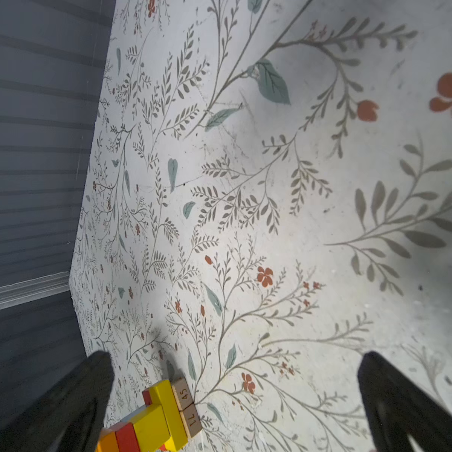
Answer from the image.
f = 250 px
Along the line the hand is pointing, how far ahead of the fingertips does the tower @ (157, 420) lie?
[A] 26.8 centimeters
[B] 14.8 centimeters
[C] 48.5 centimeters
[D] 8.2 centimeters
D
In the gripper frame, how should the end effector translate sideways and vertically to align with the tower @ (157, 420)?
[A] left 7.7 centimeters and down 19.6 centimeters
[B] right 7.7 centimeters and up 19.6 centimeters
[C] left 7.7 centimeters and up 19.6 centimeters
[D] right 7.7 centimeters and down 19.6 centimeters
A
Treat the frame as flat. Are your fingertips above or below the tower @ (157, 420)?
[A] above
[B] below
A
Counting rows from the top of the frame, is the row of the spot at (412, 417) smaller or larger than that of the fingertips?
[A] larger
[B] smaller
A
